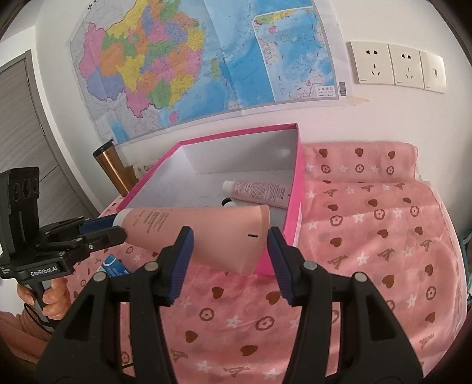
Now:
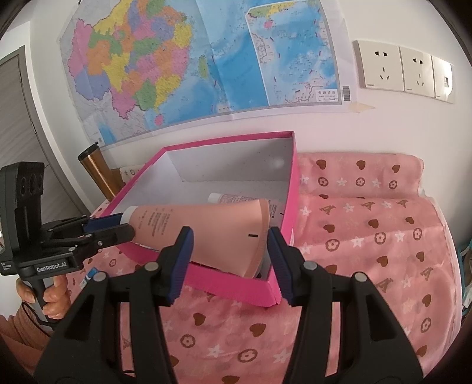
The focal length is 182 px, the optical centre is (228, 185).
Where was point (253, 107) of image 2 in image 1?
[261, 103]
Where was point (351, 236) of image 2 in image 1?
[353, 213]
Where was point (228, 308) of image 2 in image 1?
[245, 280]
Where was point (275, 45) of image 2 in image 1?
[279, 48]
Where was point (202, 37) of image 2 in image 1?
[213, 41]
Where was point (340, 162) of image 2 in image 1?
[340, 150]
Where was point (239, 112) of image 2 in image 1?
[248, 108]
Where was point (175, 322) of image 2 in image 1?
[194, 298]
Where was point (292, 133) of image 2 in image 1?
[296, 125]
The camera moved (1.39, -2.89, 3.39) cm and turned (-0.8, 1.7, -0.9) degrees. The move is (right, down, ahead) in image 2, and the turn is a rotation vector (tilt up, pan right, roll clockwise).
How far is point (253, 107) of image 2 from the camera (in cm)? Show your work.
Same point in image 1: (261, 103)
Lens distortion: too large to triangulate
Estimated depth ≈ 31.2 cm
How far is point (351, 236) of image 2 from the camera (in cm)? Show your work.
Same point in image 1: (353, 213)
Lens distortion: too large to triangulate
Estimated depth ≈ 21.0 cm
